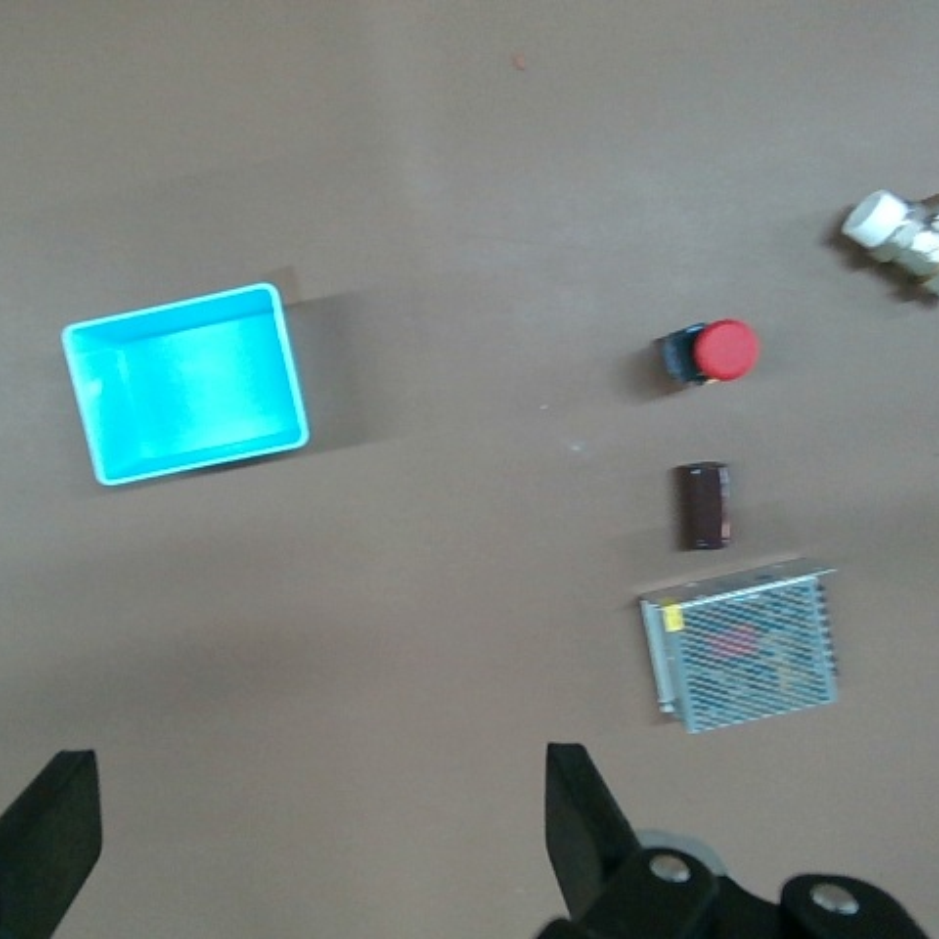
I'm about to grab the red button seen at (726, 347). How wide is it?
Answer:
4.0 centimeters
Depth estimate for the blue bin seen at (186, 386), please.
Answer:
57.0 centimeters
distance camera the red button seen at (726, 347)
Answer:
48.3 centimeters
